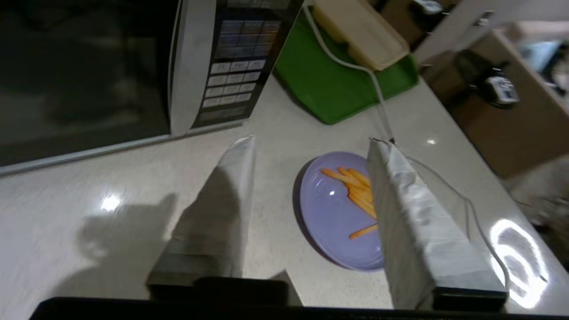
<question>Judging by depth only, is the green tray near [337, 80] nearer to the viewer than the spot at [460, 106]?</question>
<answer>yes</answer>
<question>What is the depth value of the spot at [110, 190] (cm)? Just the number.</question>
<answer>35.9</answer>
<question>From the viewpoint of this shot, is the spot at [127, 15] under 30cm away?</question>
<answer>yes</answer>
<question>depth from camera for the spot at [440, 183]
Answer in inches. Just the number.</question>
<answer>23.0</answer>
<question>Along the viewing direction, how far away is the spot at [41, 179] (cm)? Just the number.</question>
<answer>33.9</answer>
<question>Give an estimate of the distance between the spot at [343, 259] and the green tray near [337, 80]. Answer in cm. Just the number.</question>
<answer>36.6</answer>
